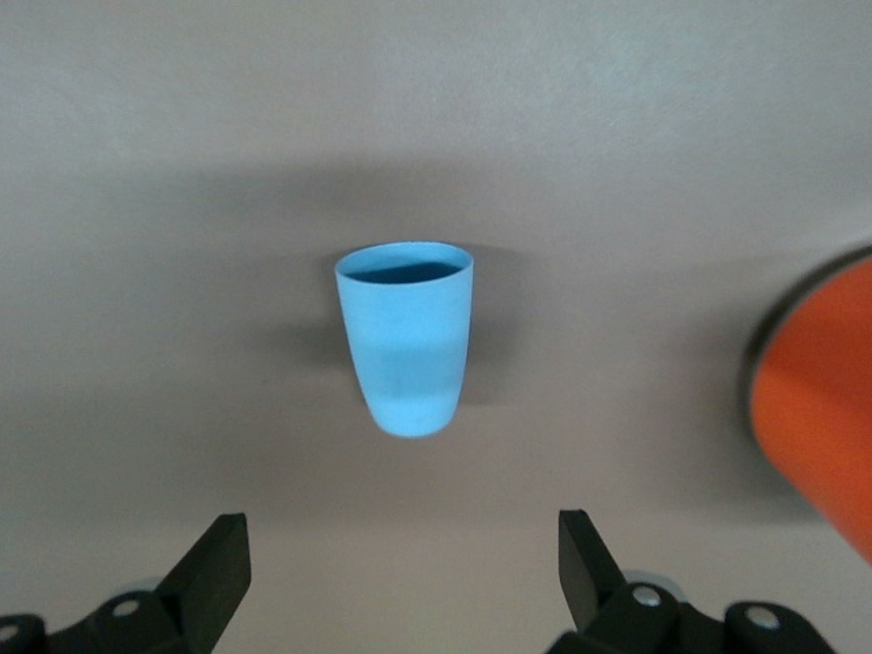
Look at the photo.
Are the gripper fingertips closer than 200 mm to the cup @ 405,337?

Yes.

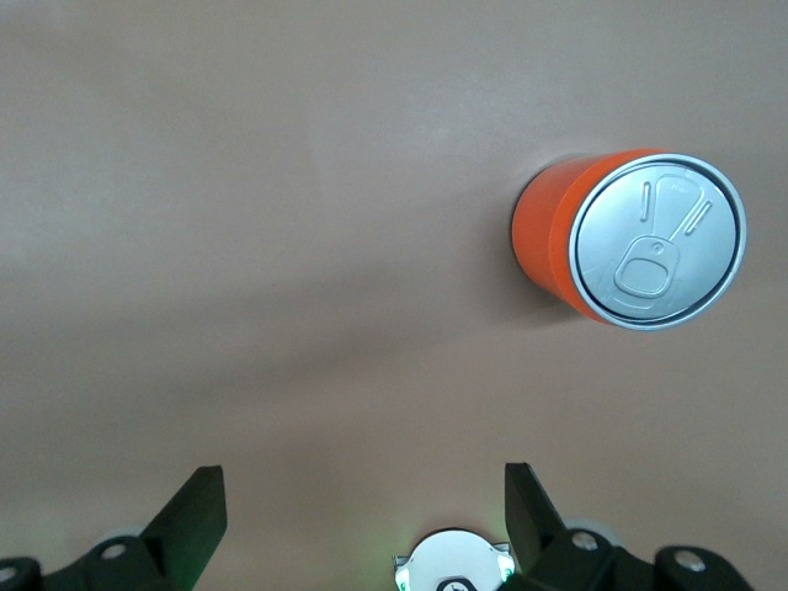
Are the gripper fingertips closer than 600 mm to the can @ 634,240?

Yes.

